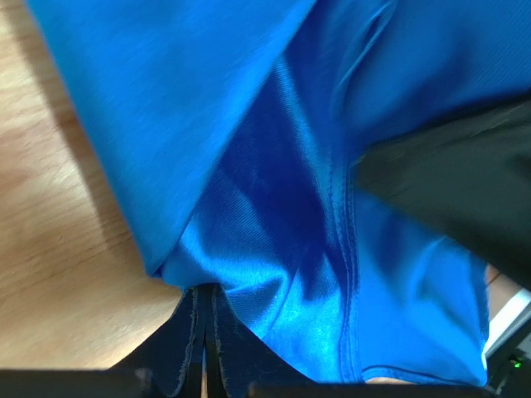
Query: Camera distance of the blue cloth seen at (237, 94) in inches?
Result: 4.4in.
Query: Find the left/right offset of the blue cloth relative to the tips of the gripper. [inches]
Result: Right by 0.3in.
